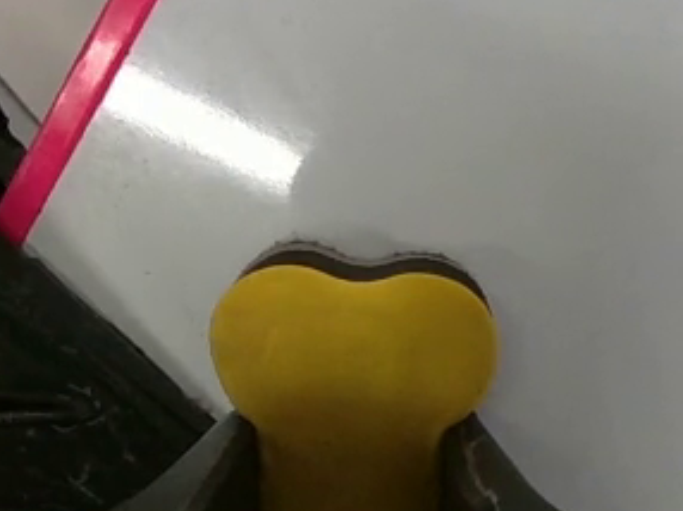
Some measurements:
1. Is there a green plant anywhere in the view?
No, there isn't.
2. Range to the small yellow eraser at column 352, row 438?
It's roughly 13.1 centimetres from the lens.
3. How distant is the spot at column 478, row 388 from the small yellow eraser at column 352, row 438?
I get 1.9 centimetres.
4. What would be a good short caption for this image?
Gripper holding a yellow eraser-like object
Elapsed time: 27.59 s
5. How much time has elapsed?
27.59 s
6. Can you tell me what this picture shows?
A yellow object with a rounded, two-lobed end and a dark layer beneath it is held between dark gripper fingers over a shiny white surface with a pinkish-red edge.
